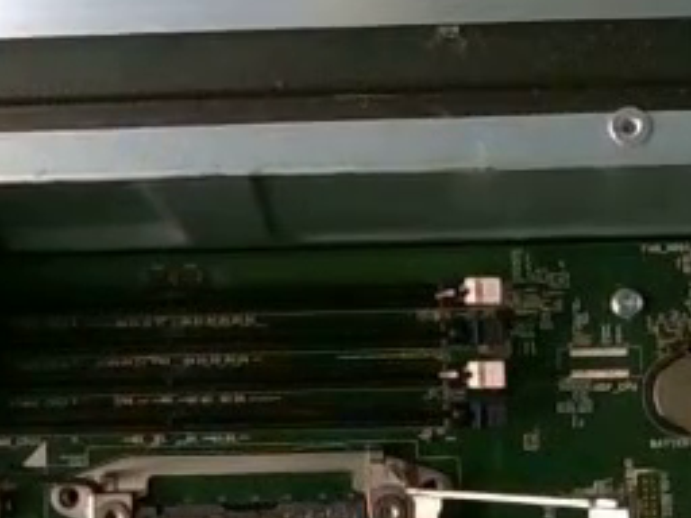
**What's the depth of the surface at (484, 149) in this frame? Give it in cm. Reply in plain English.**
Depth: 13.4 cm.

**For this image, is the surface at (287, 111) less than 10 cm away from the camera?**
no

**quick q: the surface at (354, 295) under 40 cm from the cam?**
yes

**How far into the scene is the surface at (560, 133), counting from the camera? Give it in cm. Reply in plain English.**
It's about 13.4 cm away.

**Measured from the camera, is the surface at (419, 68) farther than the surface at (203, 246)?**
no

